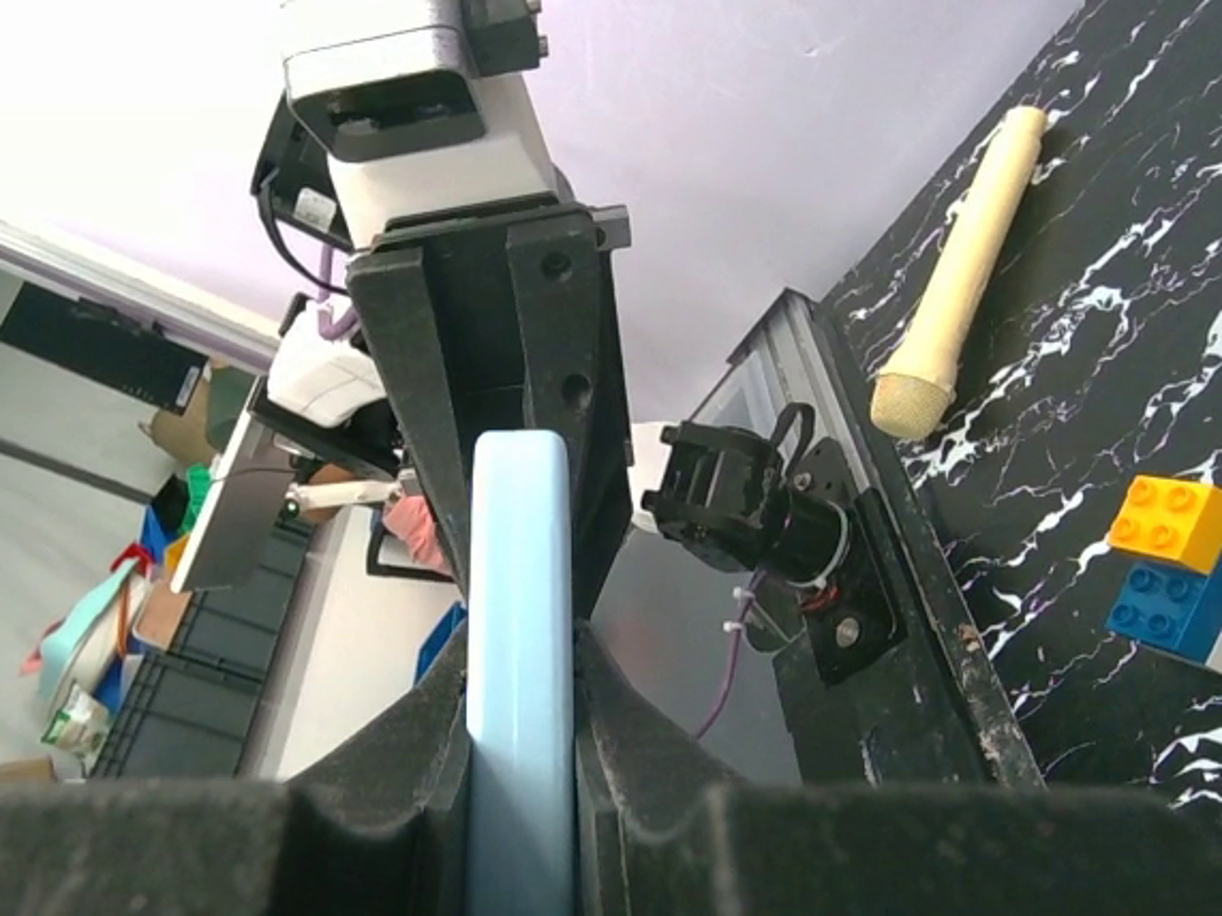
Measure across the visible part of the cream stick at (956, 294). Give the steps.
Actual size ≈ 23.8 cm
Endpoints: (892, 434), (1042, 112)
Size in the image = sqrt((1042 - 892)^2 + (434 - 112)^2) = 355 px
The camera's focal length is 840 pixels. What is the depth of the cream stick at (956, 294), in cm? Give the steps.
Distance = focal length * actual size / size in the image = 840 * 23.8 / 355 = 56.3 cm
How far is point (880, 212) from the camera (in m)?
0.72
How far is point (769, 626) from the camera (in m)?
0.64
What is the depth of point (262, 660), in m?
2.51
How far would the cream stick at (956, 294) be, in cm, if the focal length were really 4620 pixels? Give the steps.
Distance = focal length * actual size / size in the image = 4620 * 23.8 / 355 = 309.7 cm
